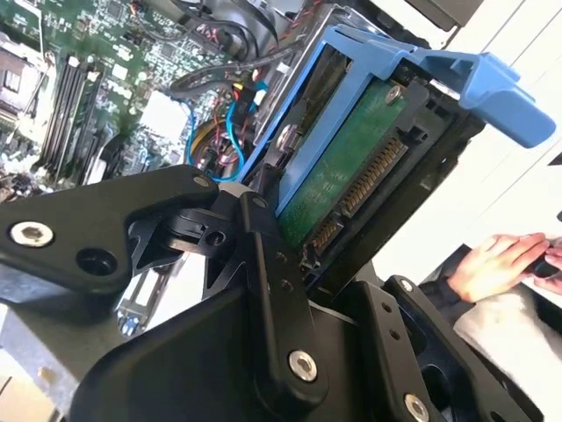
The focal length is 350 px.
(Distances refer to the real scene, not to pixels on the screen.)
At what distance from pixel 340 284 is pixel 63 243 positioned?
0.078 meters

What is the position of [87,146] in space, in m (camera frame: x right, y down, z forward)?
(-0.225, -0.074, 0.404)

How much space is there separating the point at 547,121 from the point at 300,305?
2.64 inches

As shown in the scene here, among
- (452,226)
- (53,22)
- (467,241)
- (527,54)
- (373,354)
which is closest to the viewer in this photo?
(373,354)

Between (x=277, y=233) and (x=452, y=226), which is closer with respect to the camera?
(x=277, y=233)

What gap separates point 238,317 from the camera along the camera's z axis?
0.077 meters

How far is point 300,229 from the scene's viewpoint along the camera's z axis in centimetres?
11.6

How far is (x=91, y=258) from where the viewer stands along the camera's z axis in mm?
69

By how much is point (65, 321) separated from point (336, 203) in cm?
7.4

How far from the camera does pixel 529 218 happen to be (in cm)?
59.5

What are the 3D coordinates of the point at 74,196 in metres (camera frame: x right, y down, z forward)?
(-0.046, -0.003, 0.077)

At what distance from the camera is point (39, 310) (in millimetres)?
63

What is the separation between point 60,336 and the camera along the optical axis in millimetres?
61

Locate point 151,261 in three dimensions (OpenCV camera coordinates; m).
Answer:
(-0.037, 0.015, 0.099)

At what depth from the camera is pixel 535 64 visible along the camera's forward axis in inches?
14.79

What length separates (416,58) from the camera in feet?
0.307

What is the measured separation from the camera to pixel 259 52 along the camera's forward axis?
365 mm

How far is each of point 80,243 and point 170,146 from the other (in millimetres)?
364

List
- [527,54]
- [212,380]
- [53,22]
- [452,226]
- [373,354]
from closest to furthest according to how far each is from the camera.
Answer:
[212,380] → [373,354] → [53,22] → [527,54] → [452,226]

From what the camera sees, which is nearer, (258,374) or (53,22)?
(258,374)

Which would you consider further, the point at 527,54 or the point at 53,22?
the point at 527,54

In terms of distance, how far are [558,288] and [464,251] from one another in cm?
16.4
